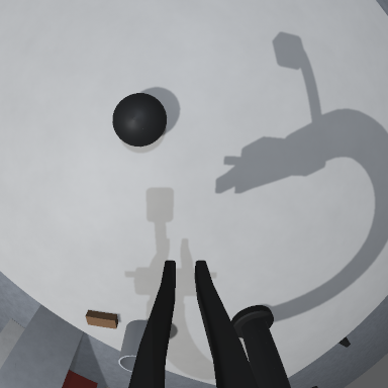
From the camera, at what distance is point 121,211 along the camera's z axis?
0.324m

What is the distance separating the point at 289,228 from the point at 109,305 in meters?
0.361

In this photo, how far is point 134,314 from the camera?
388mm

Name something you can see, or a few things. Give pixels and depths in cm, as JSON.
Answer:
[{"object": "block", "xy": [102, 319], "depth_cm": 36.6}, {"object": "mug", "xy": [131, 344], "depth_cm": 33.3}, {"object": "ball", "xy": [139, 119], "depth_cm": 22.6}]

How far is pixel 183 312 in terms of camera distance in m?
0.392

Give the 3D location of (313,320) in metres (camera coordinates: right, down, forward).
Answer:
(0.303, 0.309, 0.441)

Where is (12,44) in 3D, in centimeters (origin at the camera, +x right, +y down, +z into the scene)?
(-29.5, -25.3, 22.5)

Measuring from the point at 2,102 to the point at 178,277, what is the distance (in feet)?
1.410

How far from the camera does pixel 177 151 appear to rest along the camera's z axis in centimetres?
30.4

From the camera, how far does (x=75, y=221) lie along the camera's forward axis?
323mm

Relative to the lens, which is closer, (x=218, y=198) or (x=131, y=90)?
(x=131, y=90)

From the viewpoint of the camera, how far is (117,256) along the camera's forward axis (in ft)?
1.134

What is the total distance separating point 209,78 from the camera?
0.278 metres

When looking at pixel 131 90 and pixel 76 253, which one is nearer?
pixel 131 90

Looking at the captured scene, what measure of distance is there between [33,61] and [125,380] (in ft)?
7.451

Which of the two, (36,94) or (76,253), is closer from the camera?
(36,94)

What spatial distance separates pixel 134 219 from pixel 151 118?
162 millimetres

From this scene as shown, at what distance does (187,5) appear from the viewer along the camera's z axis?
242mm
